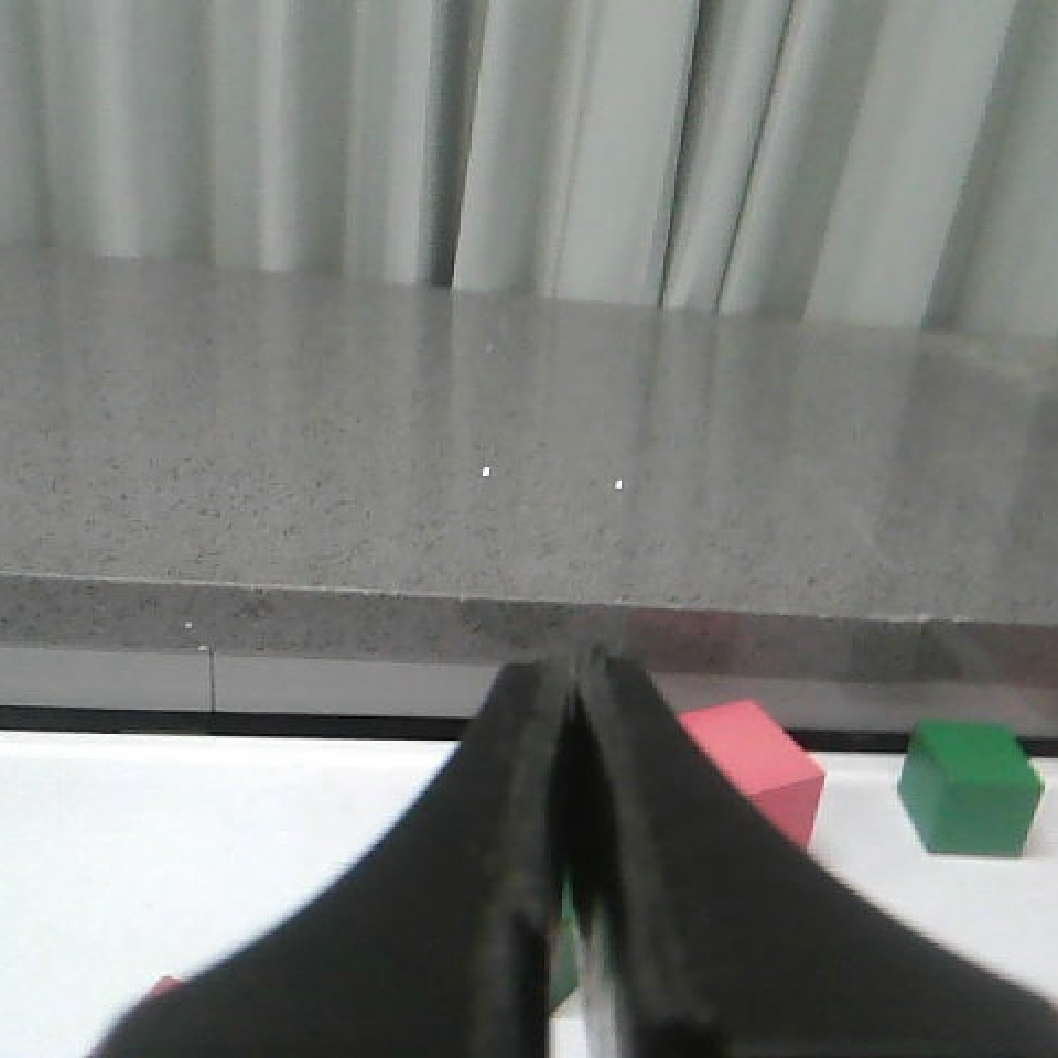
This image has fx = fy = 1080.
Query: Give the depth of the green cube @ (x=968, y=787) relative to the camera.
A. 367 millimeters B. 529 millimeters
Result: B
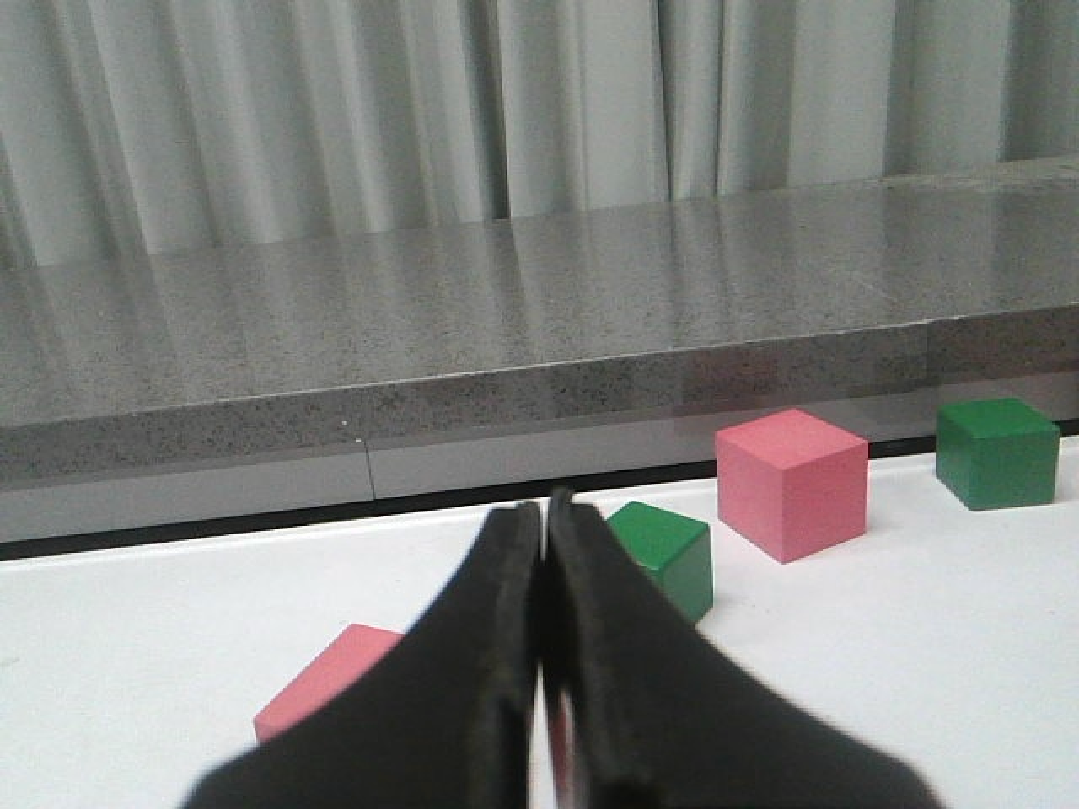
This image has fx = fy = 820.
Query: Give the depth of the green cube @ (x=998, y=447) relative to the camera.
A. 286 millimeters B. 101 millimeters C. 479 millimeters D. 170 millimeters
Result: C
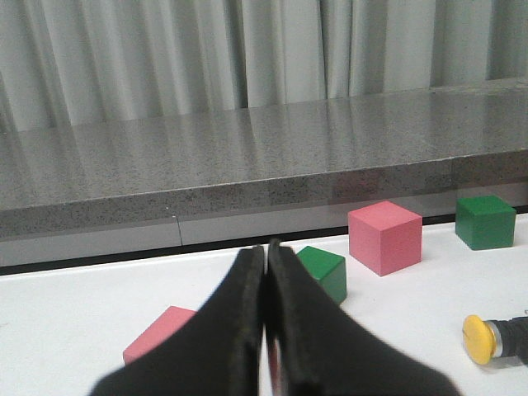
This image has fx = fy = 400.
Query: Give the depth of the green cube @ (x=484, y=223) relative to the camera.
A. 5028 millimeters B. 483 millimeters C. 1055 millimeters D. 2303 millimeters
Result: B
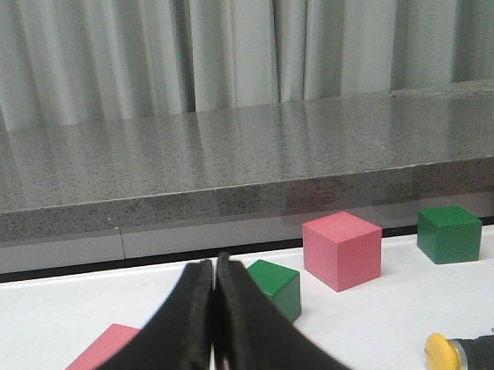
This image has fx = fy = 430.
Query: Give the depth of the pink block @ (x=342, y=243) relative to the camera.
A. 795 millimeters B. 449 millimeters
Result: B
